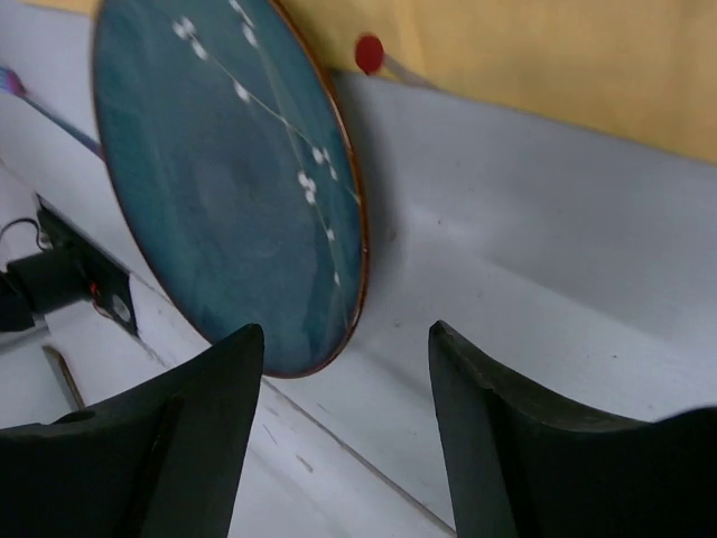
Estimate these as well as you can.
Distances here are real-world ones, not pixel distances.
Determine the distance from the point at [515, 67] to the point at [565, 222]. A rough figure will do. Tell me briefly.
Just about 2 inches.

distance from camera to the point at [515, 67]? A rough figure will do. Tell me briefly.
Its depth is about 5 inches.

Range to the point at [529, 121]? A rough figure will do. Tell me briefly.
That's 5 inches.

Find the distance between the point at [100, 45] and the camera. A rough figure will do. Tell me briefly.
About 9 inches.

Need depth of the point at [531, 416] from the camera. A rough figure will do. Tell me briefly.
The camera is 3 inches from the point at [531, 416].

